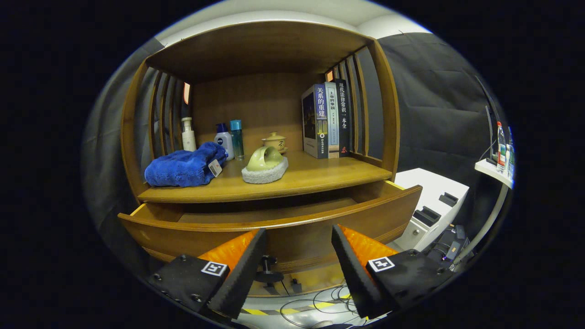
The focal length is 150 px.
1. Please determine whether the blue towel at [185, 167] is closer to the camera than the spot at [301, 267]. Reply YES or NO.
NO
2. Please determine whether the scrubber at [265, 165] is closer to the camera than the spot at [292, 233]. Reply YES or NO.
NO
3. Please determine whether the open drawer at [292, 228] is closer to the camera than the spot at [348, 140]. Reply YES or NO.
YES
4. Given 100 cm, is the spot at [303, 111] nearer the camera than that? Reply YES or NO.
YES
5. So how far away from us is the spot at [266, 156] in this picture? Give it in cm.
Somewhere near 28.5 cm.
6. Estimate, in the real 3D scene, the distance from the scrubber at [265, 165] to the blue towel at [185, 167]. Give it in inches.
It's about 6.1 in.
